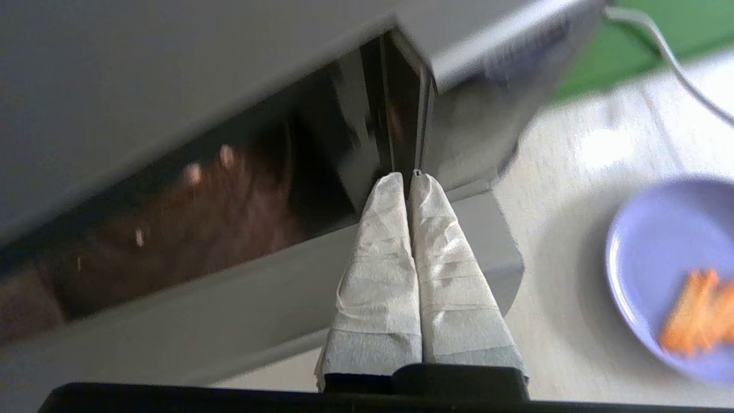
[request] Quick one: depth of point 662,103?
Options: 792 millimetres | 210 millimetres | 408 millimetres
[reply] 408 millimetres
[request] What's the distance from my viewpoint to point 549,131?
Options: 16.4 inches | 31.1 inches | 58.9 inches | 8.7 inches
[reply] 16.4 inches
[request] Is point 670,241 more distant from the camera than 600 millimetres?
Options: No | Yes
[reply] No
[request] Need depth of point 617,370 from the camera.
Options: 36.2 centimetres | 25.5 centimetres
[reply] 36.2 centimetres
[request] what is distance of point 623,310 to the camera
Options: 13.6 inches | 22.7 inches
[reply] 13.6 inches
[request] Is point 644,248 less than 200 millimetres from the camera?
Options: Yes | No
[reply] No
